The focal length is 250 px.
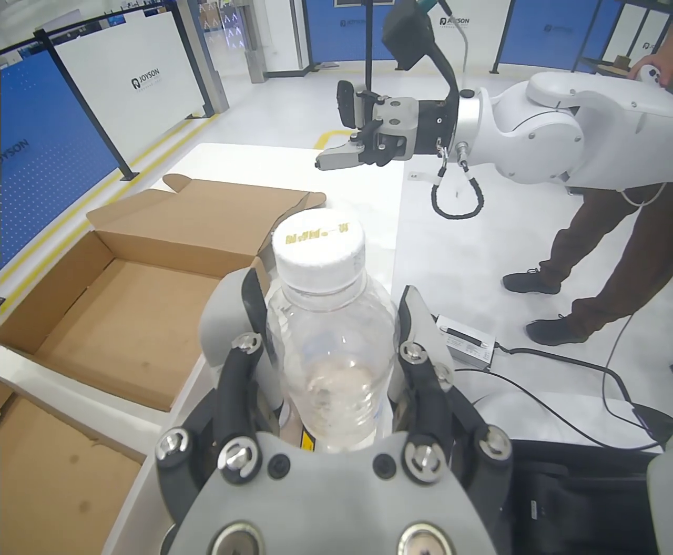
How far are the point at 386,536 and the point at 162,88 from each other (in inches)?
141.12

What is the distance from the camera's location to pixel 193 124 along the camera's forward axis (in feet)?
9.419

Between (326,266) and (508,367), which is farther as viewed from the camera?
(508,367)

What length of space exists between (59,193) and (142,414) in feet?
8.395

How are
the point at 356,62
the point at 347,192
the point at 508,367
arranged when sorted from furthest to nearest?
the point at 356,62
the point at 508,367
the point at 347,192

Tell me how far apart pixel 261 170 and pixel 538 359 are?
48.61 inches

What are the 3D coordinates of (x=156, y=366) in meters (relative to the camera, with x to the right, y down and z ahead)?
(-0.238, 0.104, 0.331)

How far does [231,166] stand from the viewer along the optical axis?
0.641 metres

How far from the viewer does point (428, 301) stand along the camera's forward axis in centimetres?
121.4

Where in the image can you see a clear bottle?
(328, 336)

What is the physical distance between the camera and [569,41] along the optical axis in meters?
2.566

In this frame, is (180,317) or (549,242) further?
(549,242)

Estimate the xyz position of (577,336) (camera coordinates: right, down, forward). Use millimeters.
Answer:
(985, 190, 954)

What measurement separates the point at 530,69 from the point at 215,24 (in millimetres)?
4233

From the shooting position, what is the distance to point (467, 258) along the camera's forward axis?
4.480 feet

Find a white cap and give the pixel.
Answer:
[318, 244]

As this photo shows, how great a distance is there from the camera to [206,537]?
4.7cm

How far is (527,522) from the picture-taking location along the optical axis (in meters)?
0.543

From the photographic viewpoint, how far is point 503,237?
1.446 m
